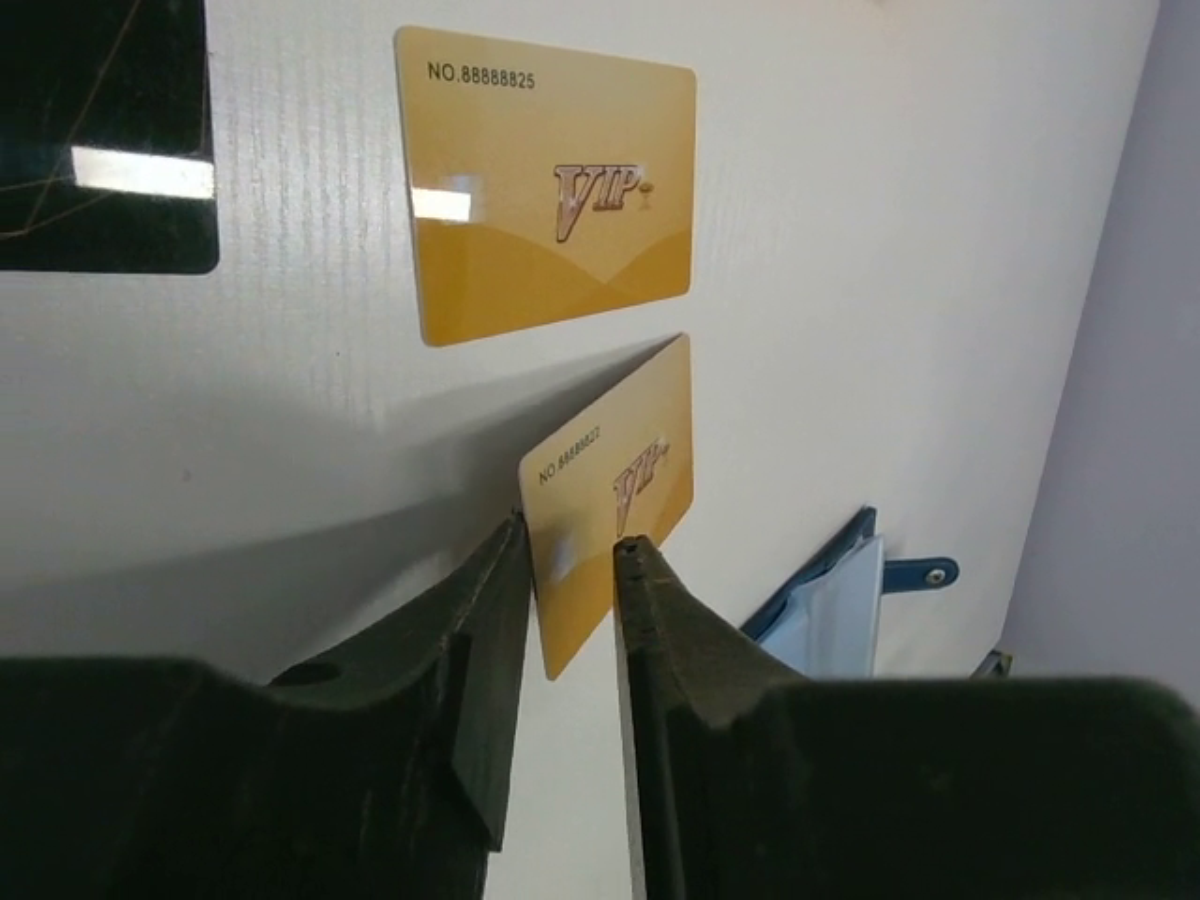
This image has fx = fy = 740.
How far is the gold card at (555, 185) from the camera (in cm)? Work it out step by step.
Actual span ≈ 5.3 cm
Endpoints: (544, 47), (566, 318)
Span in pixels = √((566 − 544)² + (318 − 47)²) = 272 px
Depth = focal length × actual span / span in pixels = 740 × 5.3 / 272 = 14.4 cm
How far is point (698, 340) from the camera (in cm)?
20.6
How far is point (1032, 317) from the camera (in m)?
0.527
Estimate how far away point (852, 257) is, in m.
0.270
